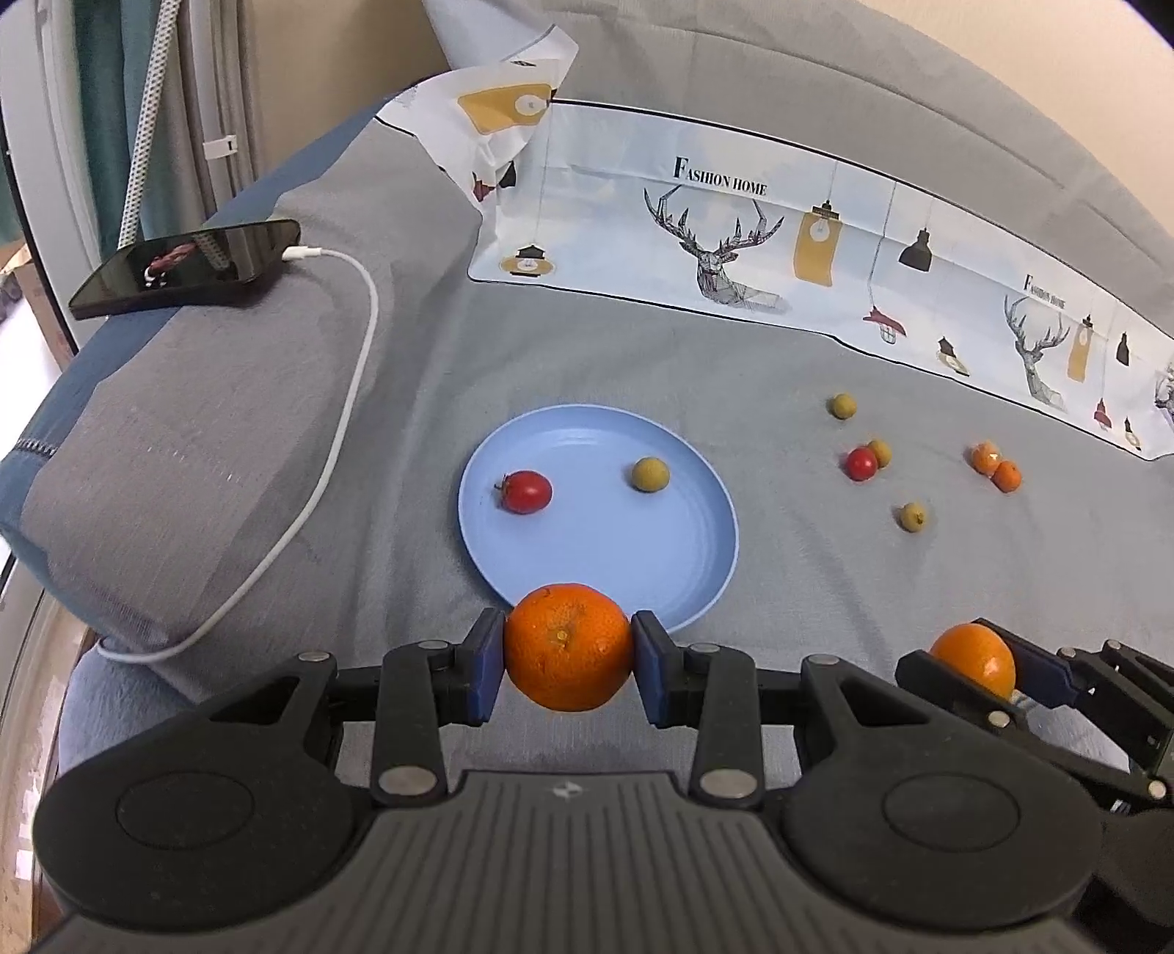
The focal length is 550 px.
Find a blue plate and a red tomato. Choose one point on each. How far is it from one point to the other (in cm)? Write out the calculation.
Blue plate: at (704, 580), depth ≈ 36.6 cm
Red tomato: at (525, 492), depth ≈ 37.2 cm
Gap in the image plane ≈ 13.7 cm
Depth gap = 37.2 - 36.6 = 0.6 cm
Total distance = √(gap in the image plane² + depth gap²) = √(13.7² + 0.6²) = 13.7 cm
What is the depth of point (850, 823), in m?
0.049
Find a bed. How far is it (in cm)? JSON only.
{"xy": [806, 588], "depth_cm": 38.9}
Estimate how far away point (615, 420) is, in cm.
43.4
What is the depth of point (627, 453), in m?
0.431
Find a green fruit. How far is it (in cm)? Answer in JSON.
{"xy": [650, 474], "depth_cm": 40.6}
